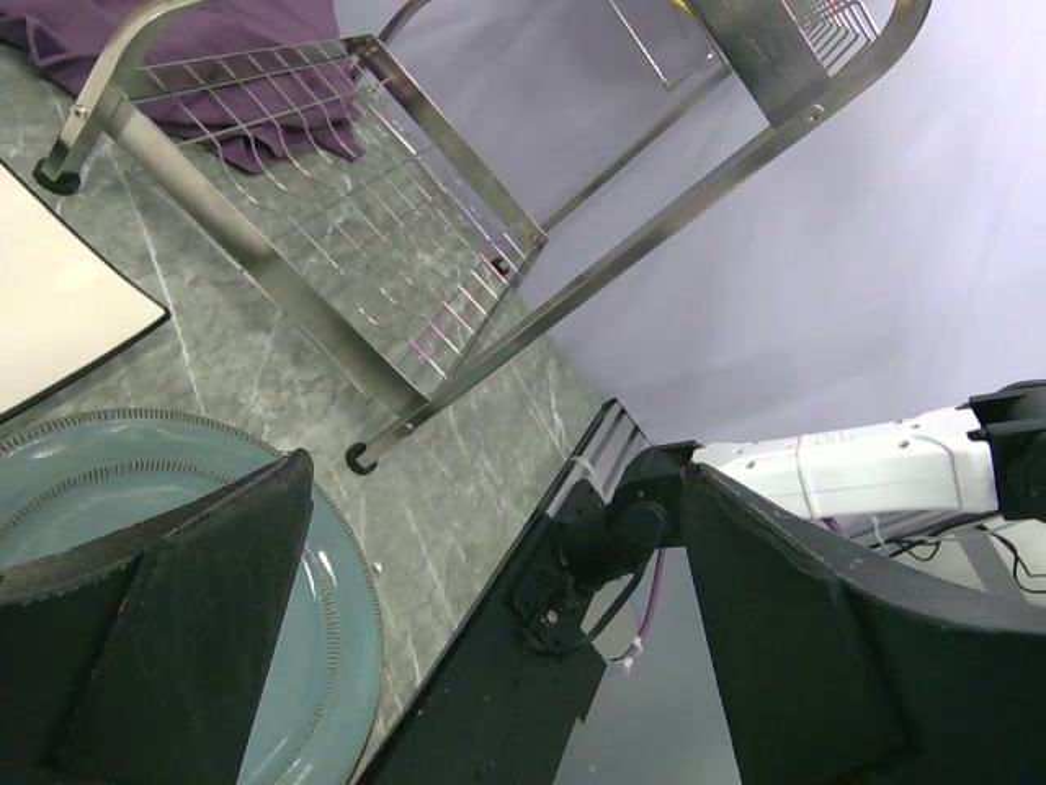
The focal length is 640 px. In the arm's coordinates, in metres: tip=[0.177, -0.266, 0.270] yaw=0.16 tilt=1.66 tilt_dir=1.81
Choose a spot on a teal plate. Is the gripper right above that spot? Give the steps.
Teal plate: pixel (85, 475)
Spot straight below the gripper: (91, 735)
Error right in the image ≈ -0.058 m
Error up in the image ≈ 0.091 m
Image right, in the arm's axes = (cos(yaw), sin(yaw)) = (cos(0.16), sin(0.16)) = (0.987, 0.159)
Image up, in the arm's axes = (-sin(yaw), cos(yaw)) = (-0.159, 0.987)
Move = error right × image right + error up × image up = -0.058 × (0.987, 0.159) + 0.091 × (-0.159, 0.987) = (-0.072, 0.081) m
Target = tip + move = (0.177, -0.266) + (-0.072, 0.081) = (0.105, -0.185) m
Distance to move = √((-0.072)² + 0.081²) = 0.108 m
Lined up (within 0.02 m)? 0.108 ≥ 0.02, so no
